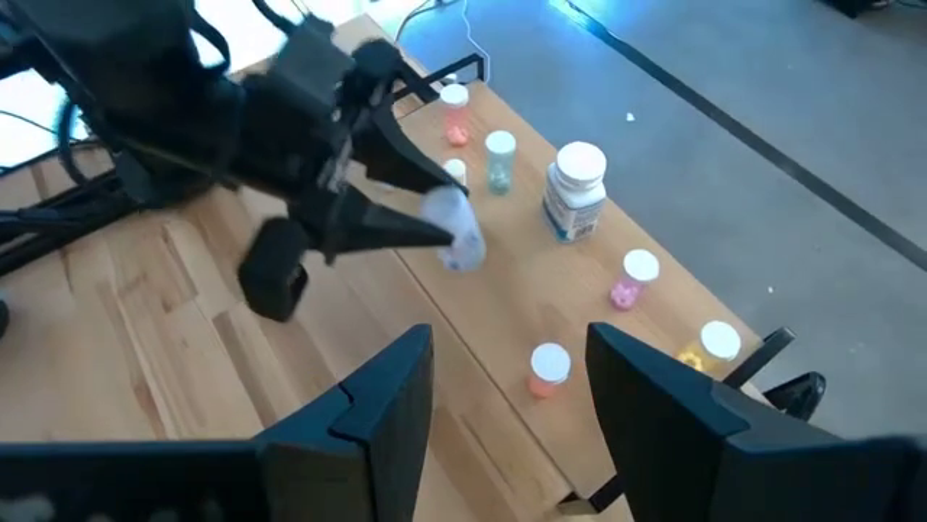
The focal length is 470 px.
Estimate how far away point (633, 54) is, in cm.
206.6
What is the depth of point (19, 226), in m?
0.57
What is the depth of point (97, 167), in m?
0.68
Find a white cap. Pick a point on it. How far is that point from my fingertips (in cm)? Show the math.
Where the fingertips would meet: at (519, 342), depth ≈ 10.9 cm
White cap: at (719, 335), depth ≈ 32.3 cm
Ahead = object depth − fingertip depth = 32.3 − 10.9 = 21.4 cm
Right of the fingertips ≈ 15.9 cm
Down from the fingertips ≈ 3.2 cm
Total distance = √(ahead² + right² + down²) = √(21.4² + 15.9² + 3.2²) = 26.9 cm
